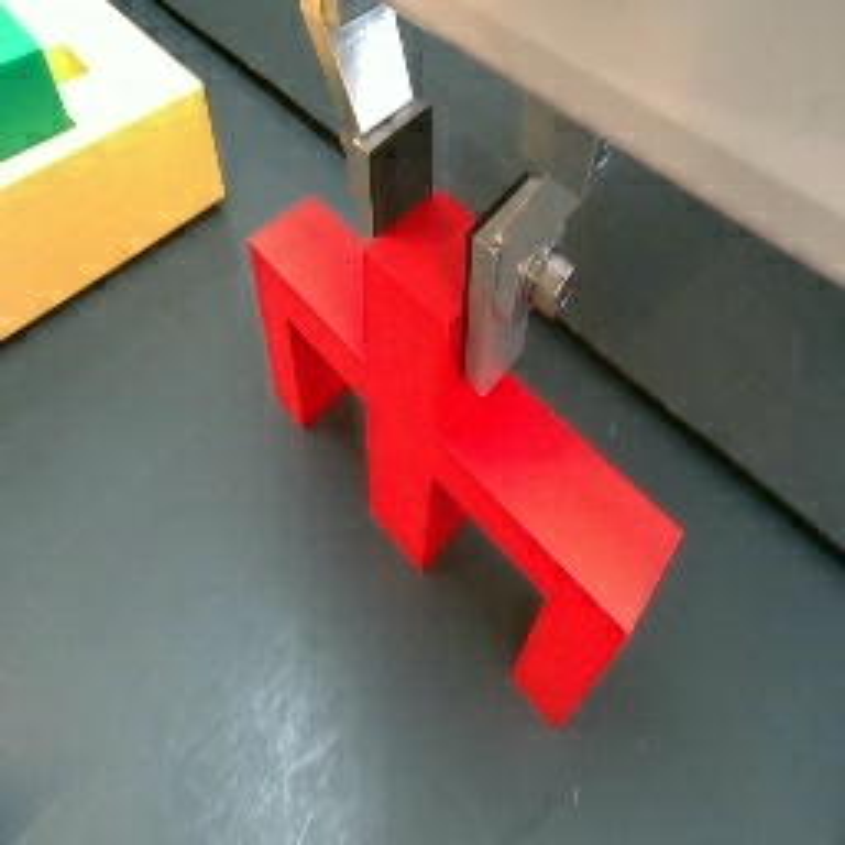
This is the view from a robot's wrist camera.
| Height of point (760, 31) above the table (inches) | 6 |
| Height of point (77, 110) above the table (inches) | 2 |
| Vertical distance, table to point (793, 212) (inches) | 6 |
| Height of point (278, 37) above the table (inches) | 1 |
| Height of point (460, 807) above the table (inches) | 0 |
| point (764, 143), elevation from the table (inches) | 6 |
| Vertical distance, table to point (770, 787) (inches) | 0 |
